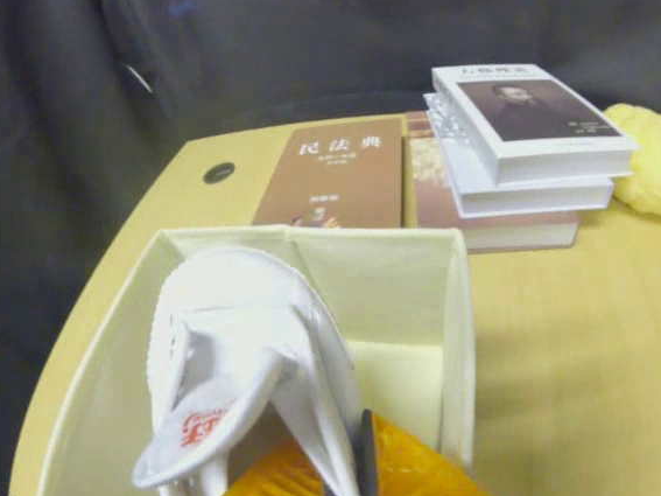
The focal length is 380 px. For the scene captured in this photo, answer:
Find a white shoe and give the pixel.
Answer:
[240,351]

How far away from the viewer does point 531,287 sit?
32.9 centimetres

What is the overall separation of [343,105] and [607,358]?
0.73 meters

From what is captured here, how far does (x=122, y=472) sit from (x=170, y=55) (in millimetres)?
870

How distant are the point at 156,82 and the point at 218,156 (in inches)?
13.43

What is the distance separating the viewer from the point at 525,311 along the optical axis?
12.33 inches

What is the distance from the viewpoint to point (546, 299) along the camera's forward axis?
316mm

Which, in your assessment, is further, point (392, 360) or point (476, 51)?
point (476, 51)

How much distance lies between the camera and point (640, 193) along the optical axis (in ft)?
1.06

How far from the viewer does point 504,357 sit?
286mm

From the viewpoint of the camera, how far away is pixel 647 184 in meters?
0.31

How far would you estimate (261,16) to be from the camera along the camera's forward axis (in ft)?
2.07

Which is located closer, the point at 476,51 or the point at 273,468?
the point at 273,468

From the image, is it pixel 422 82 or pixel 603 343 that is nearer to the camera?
pixel 603 343

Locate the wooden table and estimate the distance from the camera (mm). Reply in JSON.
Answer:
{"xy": [649, 363], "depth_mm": 238}

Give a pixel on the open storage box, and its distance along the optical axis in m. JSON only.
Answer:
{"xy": [113, 386], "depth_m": 0.186}

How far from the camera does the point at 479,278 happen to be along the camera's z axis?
13.80 inches

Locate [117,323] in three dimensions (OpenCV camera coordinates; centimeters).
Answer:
(-13.0, 5.0, 20.1)

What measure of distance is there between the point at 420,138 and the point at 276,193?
0.671ft

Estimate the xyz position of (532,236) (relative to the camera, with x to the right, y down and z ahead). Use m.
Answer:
(0.205, -0.017, 0.352)
